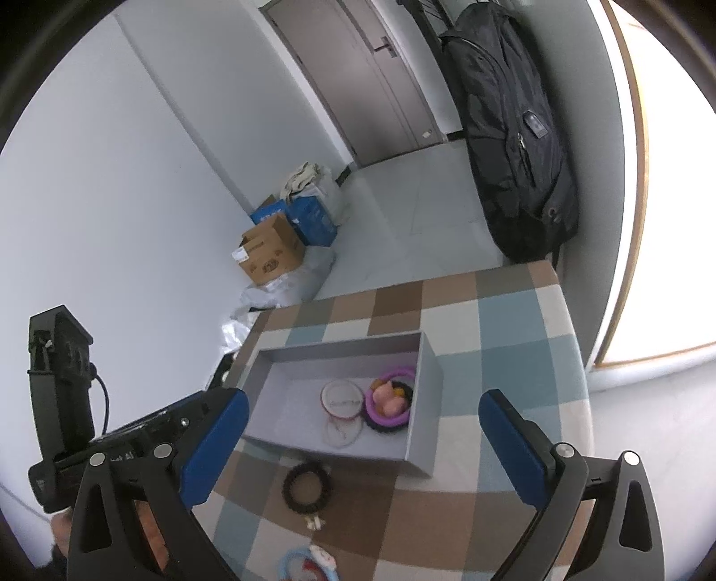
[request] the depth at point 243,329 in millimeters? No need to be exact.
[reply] About 1093 mm.
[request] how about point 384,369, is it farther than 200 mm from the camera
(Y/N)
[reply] Y.
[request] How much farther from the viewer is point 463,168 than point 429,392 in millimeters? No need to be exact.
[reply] About 1290 mm.
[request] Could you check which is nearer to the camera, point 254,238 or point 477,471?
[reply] Point 477,471.
